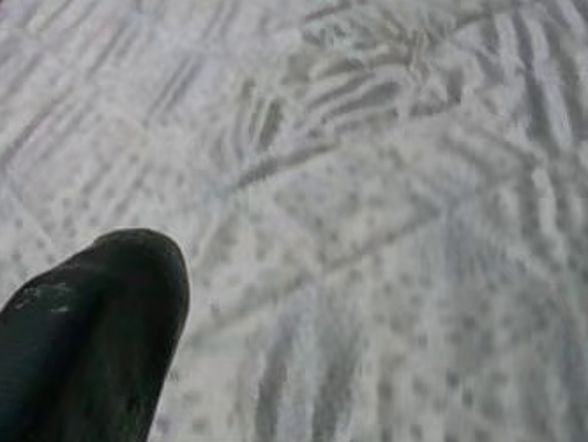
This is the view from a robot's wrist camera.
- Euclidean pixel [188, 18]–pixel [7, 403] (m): 0.642
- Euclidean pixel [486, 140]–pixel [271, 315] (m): 0.220
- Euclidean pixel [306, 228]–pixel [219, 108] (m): 0.156
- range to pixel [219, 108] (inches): 21.4
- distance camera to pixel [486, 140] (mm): 501
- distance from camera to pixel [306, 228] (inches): 17.0
